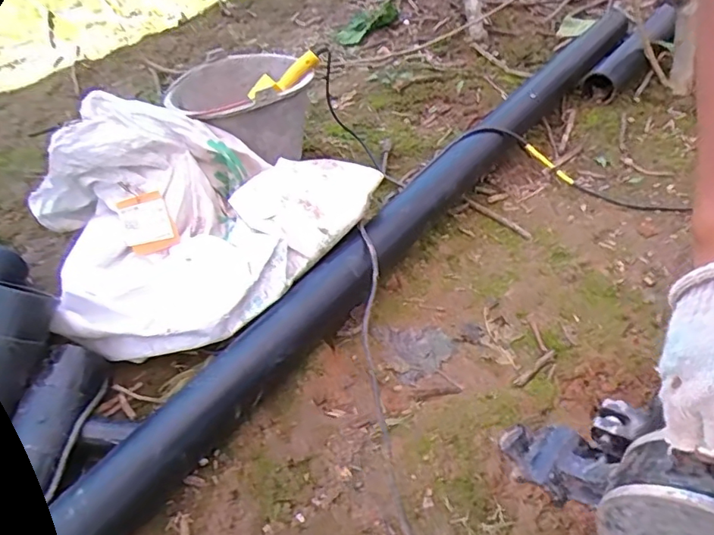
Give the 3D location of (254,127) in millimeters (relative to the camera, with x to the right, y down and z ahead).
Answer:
(-199, -272, 1029)

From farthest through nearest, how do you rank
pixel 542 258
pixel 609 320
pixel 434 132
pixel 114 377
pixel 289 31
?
pixel 289 31
pixel 434 132
pixel 542 258
pixel 609 320
pixel 114 377

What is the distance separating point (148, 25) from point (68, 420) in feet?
4.601

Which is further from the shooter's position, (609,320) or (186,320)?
(609,320)

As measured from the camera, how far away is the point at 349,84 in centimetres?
161.8

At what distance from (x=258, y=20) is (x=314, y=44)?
238 mm

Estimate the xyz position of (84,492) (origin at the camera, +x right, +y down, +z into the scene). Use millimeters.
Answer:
(-318, 263, 618)

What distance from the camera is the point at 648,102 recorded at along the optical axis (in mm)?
1440

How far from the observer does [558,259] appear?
102.3cm

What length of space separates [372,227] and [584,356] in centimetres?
41.0

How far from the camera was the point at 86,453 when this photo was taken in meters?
0.712

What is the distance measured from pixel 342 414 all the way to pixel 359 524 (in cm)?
15.7

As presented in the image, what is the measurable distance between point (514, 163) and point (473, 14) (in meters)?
0.818

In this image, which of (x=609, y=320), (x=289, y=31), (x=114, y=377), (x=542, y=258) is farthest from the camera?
(x=289, y=31)

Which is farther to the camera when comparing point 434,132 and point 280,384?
point 434,132

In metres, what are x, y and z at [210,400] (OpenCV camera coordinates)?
(-0.198, 0.180, 0.716)

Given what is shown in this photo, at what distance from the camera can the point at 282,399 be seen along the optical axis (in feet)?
2.587

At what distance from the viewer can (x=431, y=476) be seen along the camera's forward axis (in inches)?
28.28

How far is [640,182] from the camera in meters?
1.172

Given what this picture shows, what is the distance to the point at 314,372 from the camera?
82.4 centimetres

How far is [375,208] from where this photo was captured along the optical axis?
116.4cm

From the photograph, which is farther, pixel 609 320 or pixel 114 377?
pixel 609 320

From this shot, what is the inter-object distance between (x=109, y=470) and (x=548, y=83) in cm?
131.5
